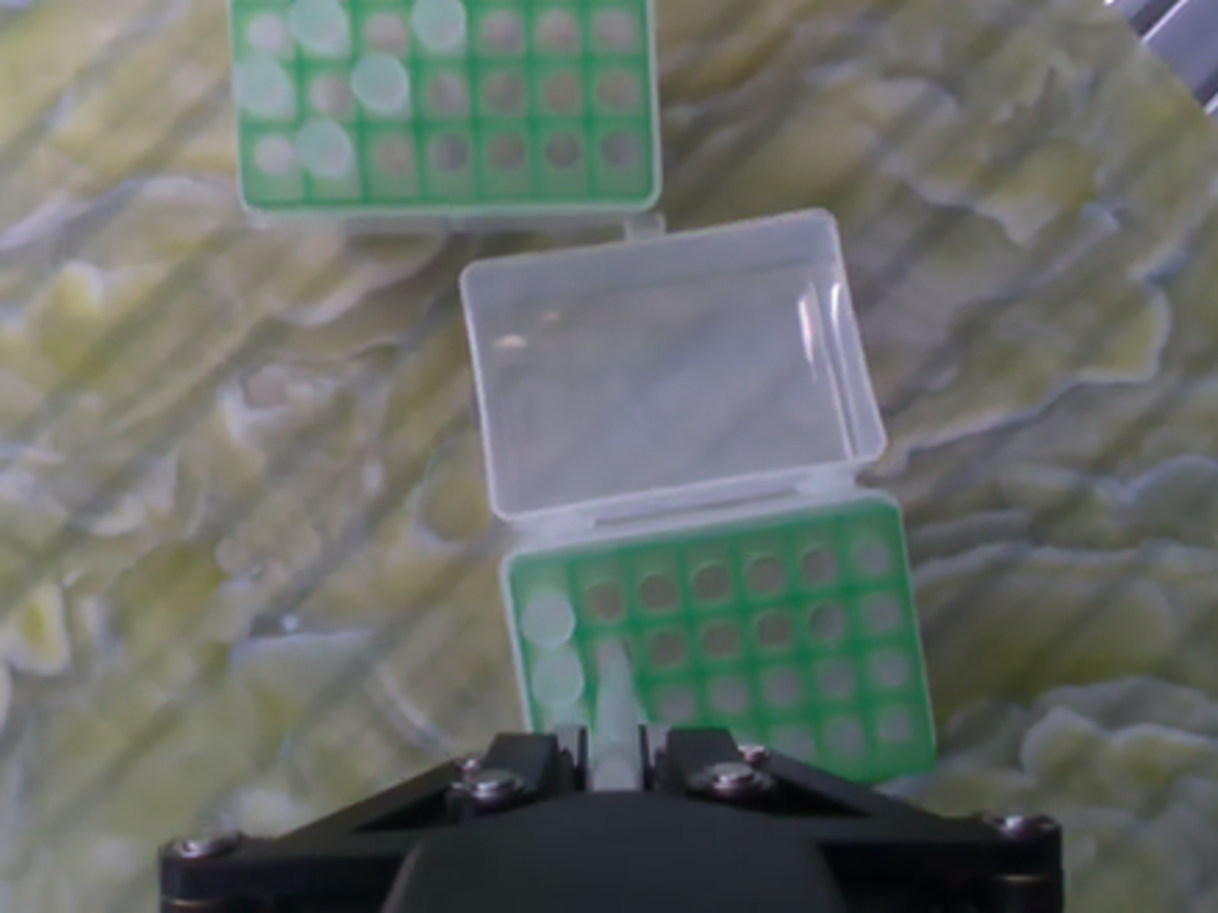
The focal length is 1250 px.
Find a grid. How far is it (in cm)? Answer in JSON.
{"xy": [758, 617], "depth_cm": 38.3}
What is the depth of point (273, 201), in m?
0.36
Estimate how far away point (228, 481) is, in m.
0.51
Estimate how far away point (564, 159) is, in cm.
37.2
